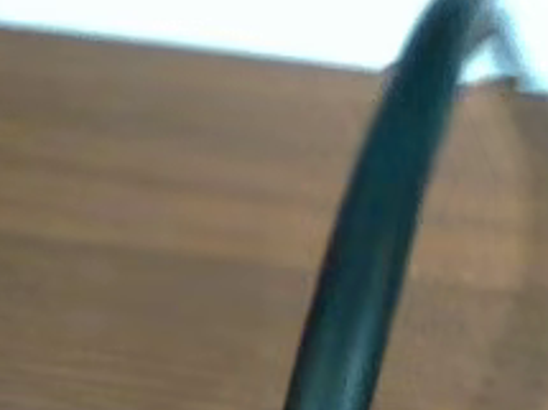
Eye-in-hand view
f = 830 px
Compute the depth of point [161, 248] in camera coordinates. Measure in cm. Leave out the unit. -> 48.8
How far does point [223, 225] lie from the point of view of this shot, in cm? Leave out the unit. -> 49.7
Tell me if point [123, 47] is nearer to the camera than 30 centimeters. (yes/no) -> no
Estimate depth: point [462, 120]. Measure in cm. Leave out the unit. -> 54.2
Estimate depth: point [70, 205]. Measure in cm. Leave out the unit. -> 49.9
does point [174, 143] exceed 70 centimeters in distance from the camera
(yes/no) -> no
